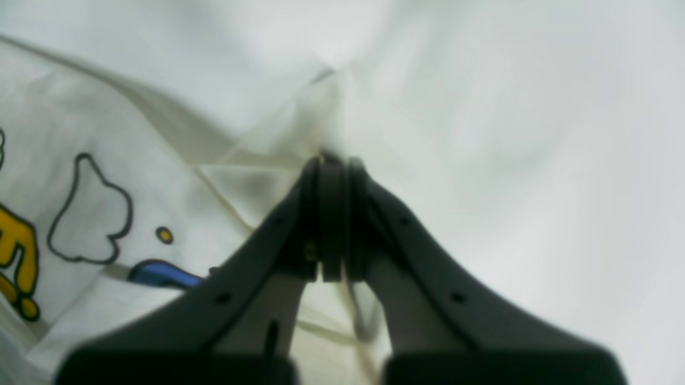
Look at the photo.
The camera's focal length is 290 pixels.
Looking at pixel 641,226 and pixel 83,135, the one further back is pixel 641,226.
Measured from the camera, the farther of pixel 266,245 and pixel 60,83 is pixel 60,83.
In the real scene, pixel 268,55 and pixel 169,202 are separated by 10.4 cm, point to point.
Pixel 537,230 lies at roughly 18.7 cm from the camera.
